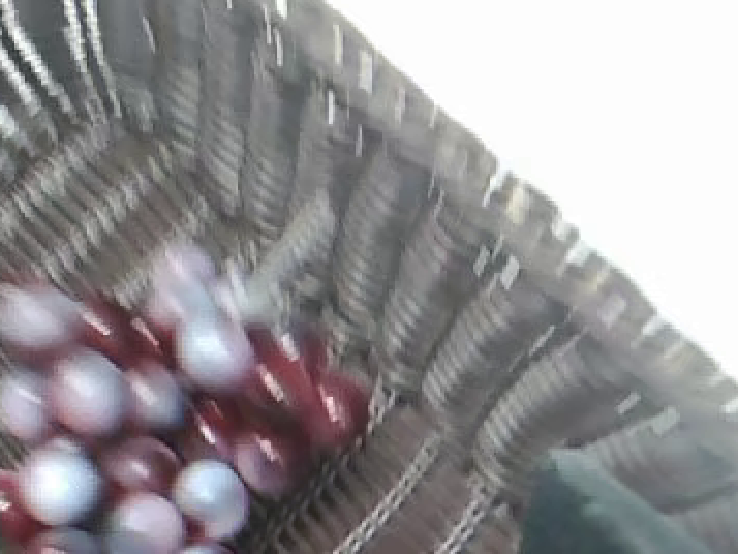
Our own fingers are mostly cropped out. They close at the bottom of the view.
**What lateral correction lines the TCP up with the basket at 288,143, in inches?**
right: 0.4 inches

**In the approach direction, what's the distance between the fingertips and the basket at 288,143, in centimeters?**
roughly 16.9 centimeters

